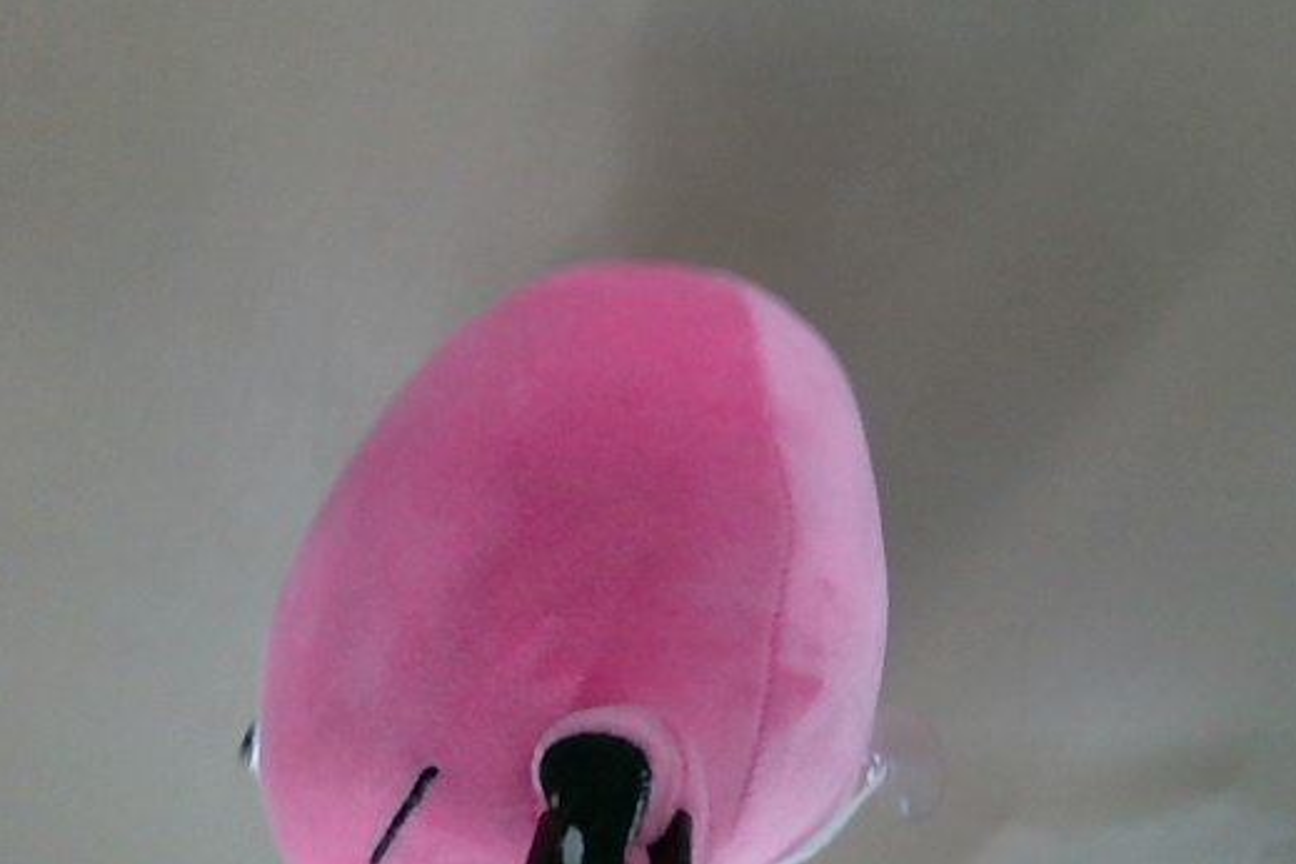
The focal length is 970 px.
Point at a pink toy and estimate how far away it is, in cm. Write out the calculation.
Position in the image: (603, 530)
Opposite edges: (356, 460), (830, 835)
Size in the image = sqrt((830 - 356)**2 + (835 - 460)**2) = 604 px
Actual size ~ 11.7 cm
Depth = focal length * actual size / size in the image = 970 * 11.7 / 604 = 18.8 cm
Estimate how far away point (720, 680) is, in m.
0.166
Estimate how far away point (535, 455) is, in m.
0.180
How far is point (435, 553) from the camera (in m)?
0.179
